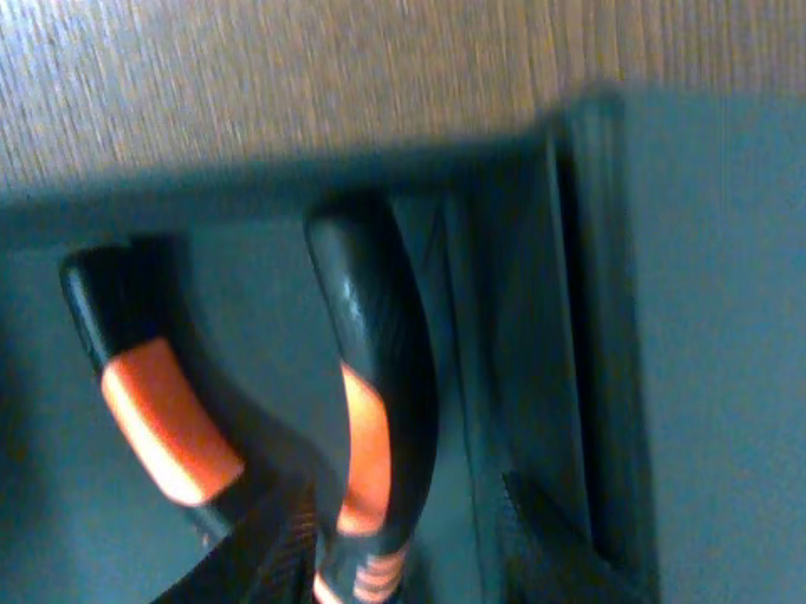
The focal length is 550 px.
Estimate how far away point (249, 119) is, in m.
0.14
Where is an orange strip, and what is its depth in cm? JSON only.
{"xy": [192, 462], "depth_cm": 13.4}
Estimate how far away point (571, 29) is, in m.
0.15
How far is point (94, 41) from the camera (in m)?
0.14
